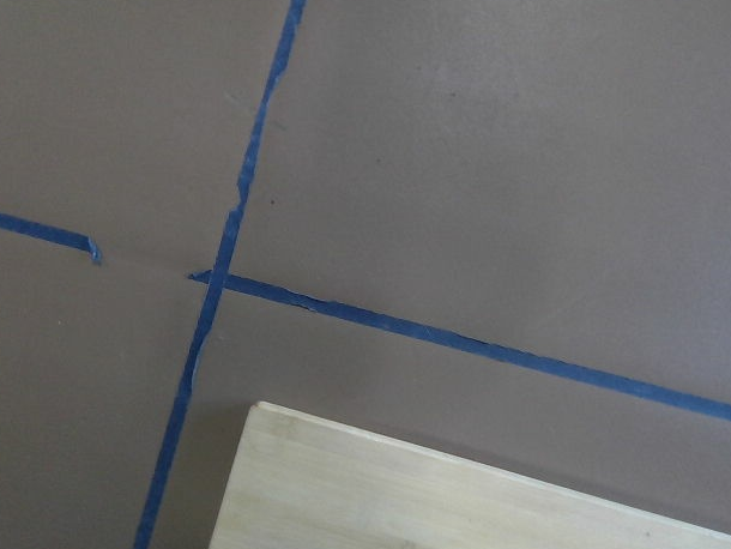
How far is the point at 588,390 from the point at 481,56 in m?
0.231

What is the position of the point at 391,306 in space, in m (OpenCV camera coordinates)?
(0.017, 0.021, 0.362)

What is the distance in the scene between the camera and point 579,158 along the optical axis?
1.204 feet

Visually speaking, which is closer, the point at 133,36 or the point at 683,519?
the point at 683,519

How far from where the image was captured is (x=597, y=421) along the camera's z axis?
354 mm

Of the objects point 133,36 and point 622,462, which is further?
point 133,36

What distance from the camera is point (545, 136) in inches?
14.51

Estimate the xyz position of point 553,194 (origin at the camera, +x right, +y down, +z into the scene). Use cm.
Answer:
(12.4, -5.3, 36.6)

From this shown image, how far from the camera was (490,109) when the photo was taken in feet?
1.215

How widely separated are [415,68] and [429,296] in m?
0.153

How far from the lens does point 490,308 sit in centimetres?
36.1

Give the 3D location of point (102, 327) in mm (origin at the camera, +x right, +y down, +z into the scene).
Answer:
(-172, 35, 364)

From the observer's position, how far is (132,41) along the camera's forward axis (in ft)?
1.237

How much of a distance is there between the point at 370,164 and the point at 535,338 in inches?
6.17

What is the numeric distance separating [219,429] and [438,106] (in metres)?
0.256

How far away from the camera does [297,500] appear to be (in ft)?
1.118

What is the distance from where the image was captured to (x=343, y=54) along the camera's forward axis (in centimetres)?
37.5

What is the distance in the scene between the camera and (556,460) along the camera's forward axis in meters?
0.353

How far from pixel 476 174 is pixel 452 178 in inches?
0.63

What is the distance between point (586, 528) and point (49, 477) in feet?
1.121
